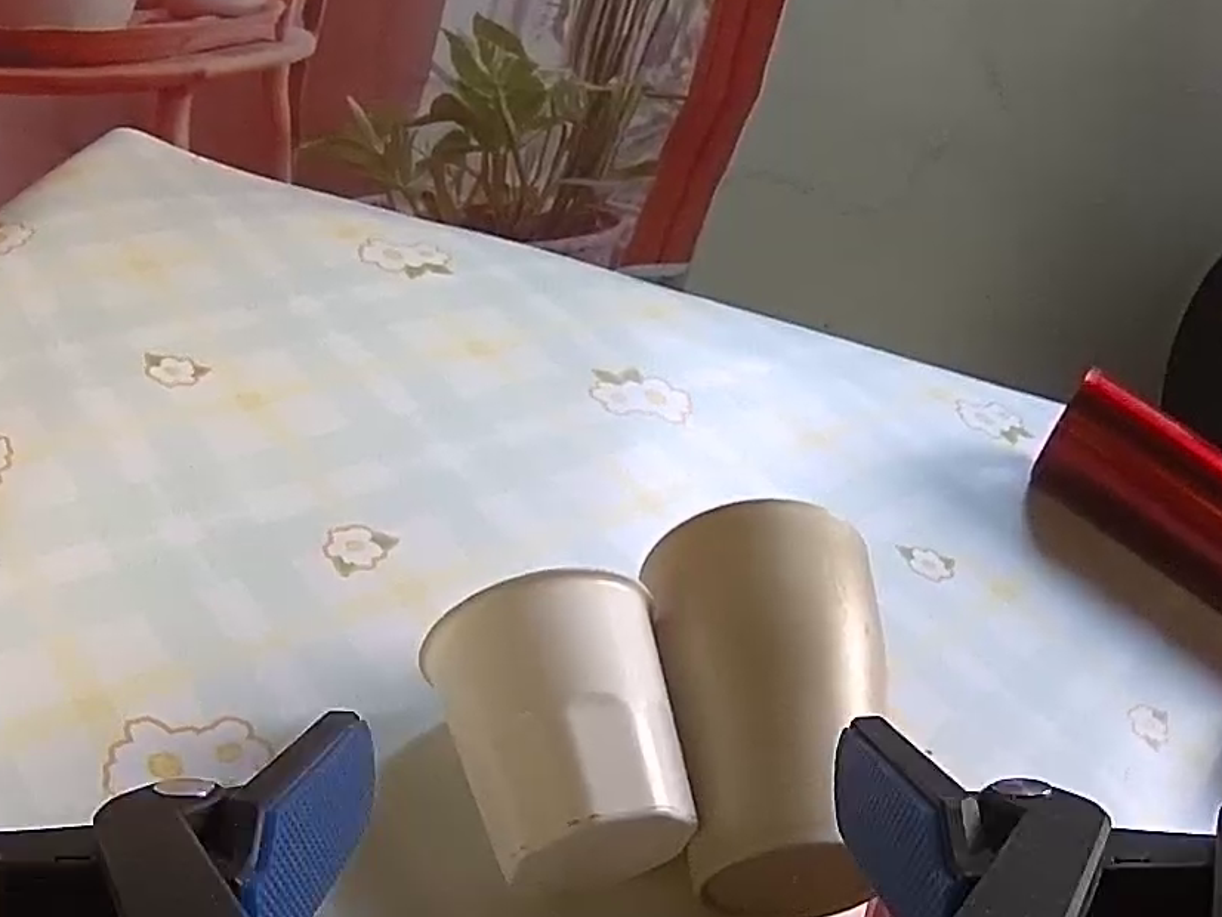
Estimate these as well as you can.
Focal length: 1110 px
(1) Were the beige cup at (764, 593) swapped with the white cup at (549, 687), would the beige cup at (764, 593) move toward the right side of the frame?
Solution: no
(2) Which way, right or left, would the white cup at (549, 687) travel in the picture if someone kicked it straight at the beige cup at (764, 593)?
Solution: right
